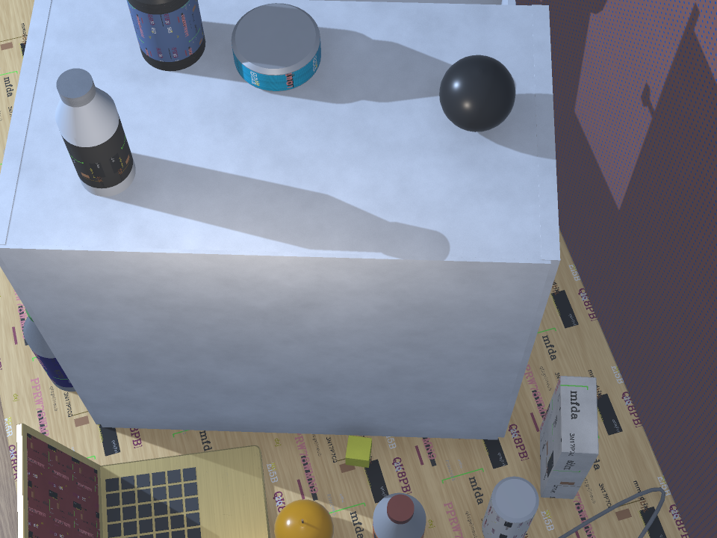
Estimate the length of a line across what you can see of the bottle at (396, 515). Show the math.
True size ≈ 5.8 cm
Edge pixels: (373, 515), (425, 515)
Size in pixels = 425 - 373 = 52 px
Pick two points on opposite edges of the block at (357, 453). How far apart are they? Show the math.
True size ≈ 3.7 cm
Edge pixels: (356, 466), (360, 436)
Size in pixels = √((360 - 356)² + (466 - 436)²) = 30 px
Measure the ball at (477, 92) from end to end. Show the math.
True size ≈ 6.8 cm
Edge pixels: (450, 120), (504, 66)
Size in pixels = √((504 - 450)² + (120 - 66)²) = 76 px
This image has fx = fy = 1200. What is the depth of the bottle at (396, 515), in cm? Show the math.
Depth = focal length · true size / size in pixels = 1200 · 5.8 / 52 = 133.8 cm
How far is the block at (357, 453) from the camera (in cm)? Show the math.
Depth = focal length · true size / size in pixels = 1200 · 3.7 / 30 = 148.0 cm
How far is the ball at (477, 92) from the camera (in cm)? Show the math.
Depth = focal length · true size / size in pixels = 1200 · 6.8 / 76 = 107.4 cm
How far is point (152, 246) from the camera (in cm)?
107.8
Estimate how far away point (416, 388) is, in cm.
135.6
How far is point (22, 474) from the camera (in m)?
1.294
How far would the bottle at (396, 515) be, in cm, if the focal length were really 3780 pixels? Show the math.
Depth = focal length · true size / size in pixels = 3780 · 5.8 / 52 = 421.6 cm
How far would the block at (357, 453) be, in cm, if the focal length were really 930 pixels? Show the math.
Depth = focal length · true size / size in pixels = 930 · 3.7 / 30 = 114.7 cm
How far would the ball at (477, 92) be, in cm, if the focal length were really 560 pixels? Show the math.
Depth = focal length · true size / size in pixels = 560 · 6.8 / 76 = 50.1 cm
